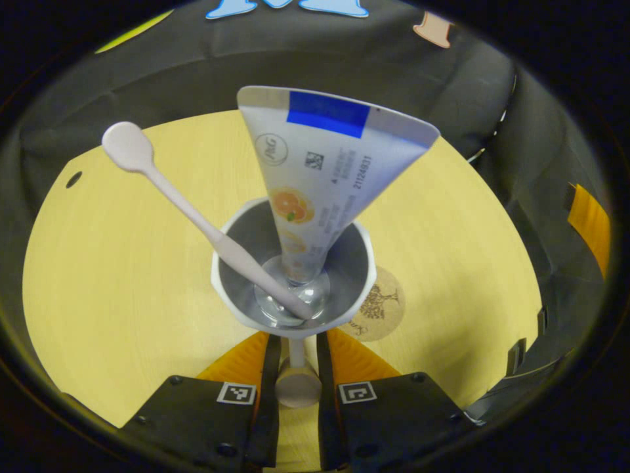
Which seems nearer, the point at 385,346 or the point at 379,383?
the point at 379,383

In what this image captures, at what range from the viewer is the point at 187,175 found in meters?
0.271

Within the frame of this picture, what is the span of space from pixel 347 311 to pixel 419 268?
0.212 metres

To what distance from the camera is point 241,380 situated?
0.070 metres

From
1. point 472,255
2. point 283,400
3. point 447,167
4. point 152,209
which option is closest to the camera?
point 283,400

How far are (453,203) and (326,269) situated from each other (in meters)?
0.339

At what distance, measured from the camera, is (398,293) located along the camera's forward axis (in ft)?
0.771

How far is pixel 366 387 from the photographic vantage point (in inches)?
2.51

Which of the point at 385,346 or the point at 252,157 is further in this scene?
the point at 252,157

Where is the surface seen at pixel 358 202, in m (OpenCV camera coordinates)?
(0.013, -0.012, 0.062)

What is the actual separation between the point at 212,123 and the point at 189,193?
244 millimetres

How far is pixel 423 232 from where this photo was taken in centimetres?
29.2

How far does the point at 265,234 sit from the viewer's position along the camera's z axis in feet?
0.431

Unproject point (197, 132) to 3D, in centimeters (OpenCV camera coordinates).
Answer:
(-23.7, -25.0, 33.5)

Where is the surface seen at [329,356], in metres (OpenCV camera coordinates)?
(0.010, 0.074, 0.098)

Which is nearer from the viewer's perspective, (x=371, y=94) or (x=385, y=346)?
(x=385, y=346)

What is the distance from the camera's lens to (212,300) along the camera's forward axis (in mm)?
194

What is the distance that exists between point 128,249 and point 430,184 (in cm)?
51.5

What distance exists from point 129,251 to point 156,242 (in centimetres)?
4.5

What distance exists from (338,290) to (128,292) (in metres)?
0.240

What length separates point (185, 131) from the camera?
335mm

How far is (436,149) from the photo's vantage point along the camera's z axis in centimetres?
44.8

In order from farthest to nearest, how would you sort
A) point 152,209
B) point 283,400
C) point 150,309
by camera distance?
point 152,209 > point 150,309 > point 283,400
